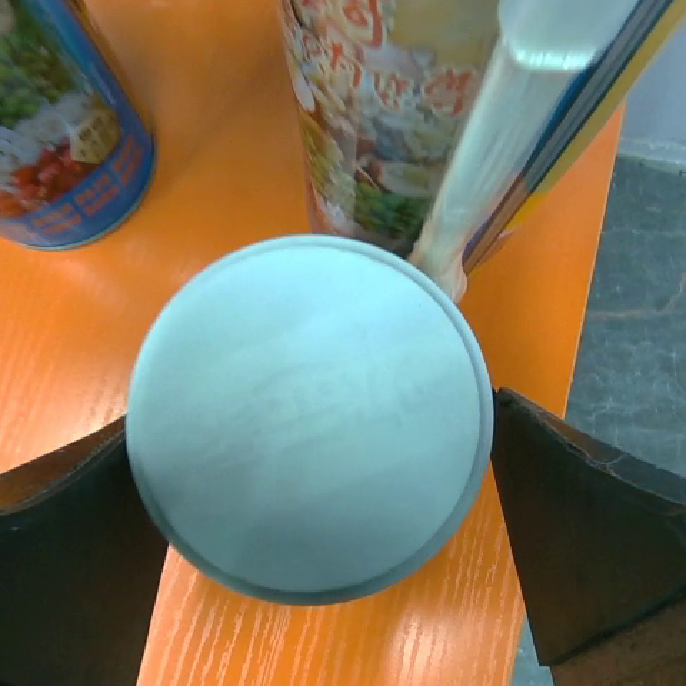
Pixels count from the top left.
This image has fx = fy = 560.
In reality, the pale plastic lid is 6.4 centimeters wide.
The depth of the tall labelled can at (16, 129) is 12.8 centimeters.
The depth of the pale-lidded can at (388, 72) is 7.1 centimeters.
